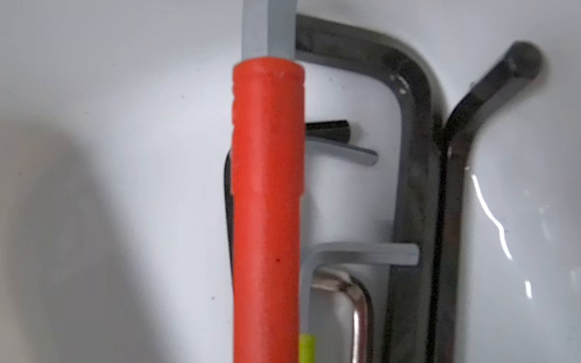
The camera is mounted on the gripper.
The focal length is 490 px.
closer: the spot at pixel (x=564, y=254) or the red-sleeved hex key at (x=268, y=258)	The red-sleeved hex key at (x=268, y=258)
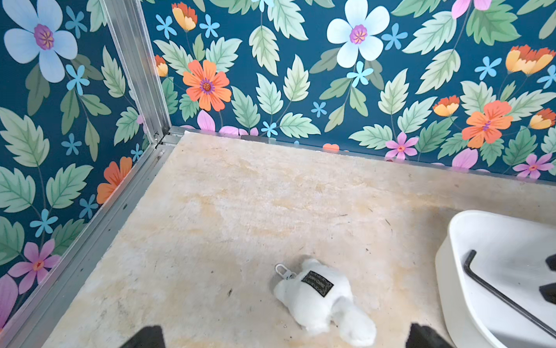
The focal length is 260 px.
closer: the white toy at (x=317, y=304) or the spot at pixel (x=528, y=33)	The white toy at (x=317, y=304)
